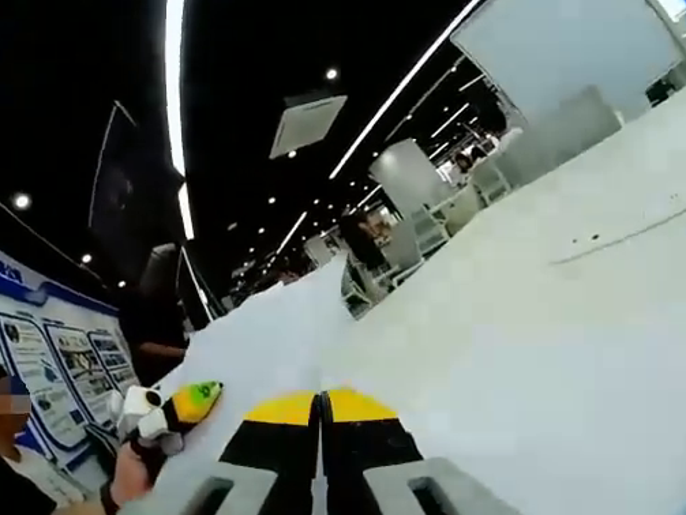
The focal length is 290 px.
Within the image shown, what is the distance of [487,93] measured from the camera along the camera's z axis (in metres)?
2.21

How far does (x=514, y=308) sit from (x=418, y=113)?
5672 millimetres

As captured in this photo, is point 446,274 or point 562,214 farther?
point 446,274

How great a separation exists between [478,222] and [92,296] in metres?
4.56

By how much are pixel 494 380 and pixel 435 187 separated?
5396 millimetres

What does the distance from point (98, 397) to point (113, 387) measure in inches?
20.16

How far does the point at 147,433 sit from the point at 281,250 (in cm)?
500.0

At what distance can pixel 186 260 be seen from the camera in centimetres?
66.6

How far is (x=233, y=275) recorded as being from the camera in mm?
4895

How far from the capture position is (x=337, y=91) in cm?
310.5

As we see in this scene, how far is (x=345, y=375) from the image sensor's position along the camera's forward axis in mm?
385

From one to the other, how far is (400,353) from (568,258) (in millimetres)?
235

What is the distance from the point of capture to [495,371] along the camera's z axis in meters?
0.19

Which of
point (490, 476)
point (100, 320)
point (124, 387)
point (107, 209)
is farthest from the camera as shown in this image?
point (100, 320)

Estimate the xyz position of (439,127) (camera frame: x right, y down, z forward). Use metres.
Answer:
(1.893, -2.490, 4.923)

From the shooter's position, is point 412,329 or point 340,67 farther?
point 340,67

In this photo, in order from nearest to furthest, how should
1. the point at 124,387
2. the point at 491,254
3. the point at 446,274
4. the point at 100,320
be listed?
1. the point at 491,254
2. the point at 446,274
3. the point at 124,387
4. the point at 100,320

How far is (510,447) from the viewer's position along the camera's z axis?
4.43 inches

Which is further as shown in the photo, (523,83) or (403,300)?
(523,83)

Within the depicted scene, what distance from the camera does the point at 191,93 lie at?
2079 millimetres

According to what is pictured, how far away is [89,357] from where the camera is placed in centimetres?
210.6

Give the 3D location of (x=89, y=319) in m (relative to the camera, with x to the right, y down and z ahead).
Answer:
(-3.276, 0.801, 2.599)

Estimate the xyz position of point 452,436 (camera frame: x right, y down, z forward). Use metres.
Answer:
(0.075, 0.117, 0.154)
